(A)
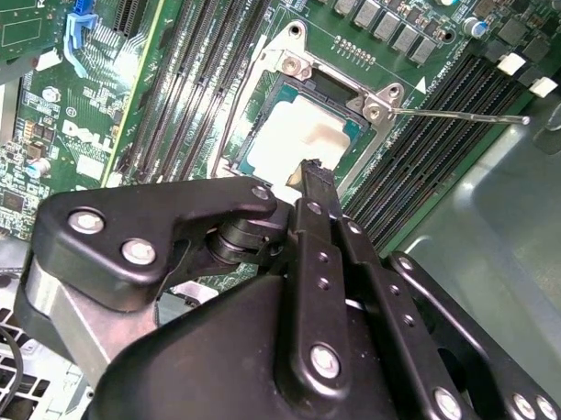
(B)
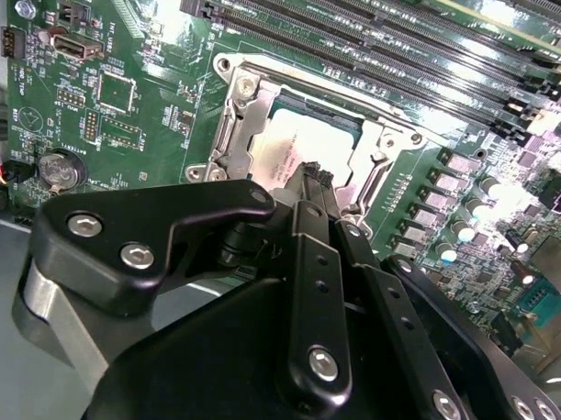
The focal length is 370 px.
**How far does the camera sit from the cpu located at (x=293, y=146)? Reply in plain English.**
The camera is 16.7 centimeters from the cpu located at (x=293, y=146).

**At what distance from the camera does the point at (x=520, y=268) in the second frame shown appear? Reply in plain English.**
I'd estimate 19.2 centimeters.

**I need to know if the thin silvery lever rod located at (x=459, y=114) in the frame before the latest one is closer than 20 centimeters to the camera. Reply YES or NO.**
YES.

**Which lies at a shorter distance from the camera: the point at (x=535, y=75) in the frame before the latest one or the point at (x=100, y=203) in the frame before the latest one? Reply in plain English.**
The point at (x=100, y=203) in the frame before the latest one is in front.

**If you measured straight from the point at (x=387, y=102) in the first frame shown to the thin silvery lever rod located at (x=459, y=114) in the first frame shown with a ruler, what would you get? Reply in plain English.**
Around 5.0 centimeters, point to point.

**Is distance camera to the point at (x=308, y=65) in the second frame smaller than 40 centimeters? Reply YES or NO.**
YES.

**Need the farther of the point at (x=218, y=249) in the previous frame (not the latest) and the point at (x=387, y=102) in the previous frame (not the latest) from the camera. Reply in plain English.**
The point at (x=387, y=102) in the previous frame (not the latest) is the more distant one.

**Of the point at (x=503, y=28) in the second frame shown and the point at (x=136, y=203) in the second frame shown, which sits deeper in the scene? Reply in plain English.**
The point at (x=503, y=28) in the second frame shown is the farther one.

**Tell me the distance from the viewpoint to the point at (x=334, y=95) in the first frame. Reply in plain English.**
17.7 centimeters or so.

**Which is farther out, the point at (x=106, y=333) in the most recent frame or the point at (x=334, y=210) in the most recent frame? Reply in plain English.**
It's the point at (x=334, y=210) in the most recent frame.

